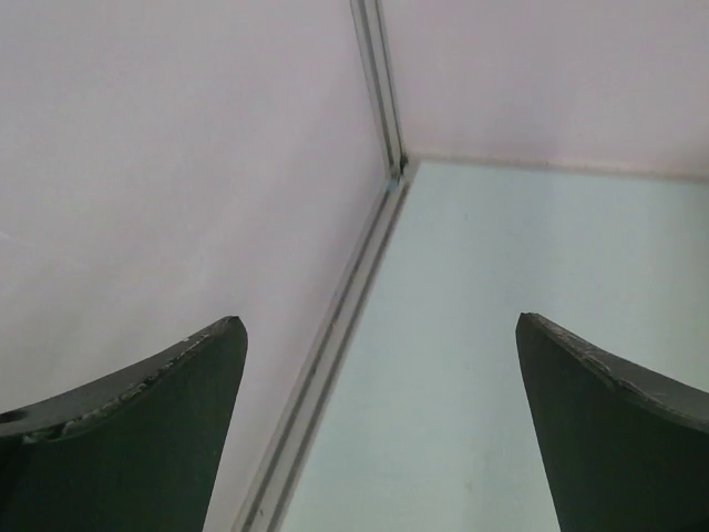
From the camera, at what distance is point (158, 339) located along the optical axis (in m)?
0.39

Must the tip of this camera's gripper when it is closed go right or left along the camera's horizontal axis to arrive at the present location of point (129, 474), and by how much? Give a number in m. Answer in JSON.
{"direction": "left", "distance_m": 0.047}

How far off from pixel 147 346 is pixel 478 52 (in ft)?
1.76

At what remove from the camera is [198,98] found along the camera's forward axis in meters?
0.39

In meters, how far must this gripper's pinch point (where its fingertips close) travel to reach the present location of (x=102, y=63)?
0.28

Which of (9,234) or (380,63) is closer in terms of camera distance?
(9,234)

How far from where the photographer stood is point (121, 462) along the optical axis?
3.26 inches

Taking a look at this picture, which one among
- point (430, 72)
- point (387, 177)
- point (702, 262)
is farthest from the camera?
point (387, 177)

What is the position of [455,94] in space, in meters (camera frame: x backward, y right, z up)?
(-0.690, 0.149, 0.251)

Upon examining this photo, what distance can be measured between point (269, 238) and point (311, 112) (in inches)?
6.32

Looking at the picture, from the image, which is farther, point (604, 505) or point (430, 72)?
point (430, 72)

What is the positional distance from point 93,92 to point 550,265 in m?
0.52

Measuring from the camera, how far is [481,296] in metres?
0.59

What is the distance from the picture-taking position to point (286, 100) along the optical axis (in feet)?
1.67

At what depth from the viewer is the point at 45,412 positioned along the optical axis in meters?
0.08

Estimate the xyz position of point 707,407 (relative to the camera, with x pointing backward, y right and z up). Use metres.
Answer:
(-0.073, 0.057, -0.023)

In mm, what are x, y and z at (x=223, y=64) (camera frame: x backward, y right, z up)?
(-411, -111, 171)

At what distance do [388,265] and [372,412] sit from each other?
8.16 inches

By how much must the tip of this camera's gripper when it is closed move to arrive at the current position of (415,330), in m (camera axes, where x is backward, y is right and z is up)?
(-0.432, 0.068, -0.060)

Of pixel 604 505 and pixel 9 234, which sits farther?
pixel 9 234

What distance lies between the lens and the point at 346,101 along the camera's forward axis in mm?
636

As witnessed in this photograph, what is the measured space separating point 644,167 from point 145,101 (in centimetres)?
64.7

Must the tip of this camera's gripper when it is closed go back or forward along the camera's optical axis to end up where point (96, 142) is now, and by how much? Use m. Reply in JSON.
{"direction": "forward", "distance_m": 0.168}

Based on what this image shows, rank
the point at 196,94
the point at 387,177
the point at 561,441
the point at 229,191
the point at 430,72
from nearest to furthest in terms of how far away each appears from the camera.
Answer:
the point at 561,441, the point at 196,94, the point at 229,191, the point at 430,72, the point at 387,177

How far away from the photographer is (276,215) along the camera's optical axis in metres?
0.53

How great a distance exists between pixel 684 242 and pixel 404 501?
465 mm

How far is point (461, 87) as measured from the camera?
67.7cm
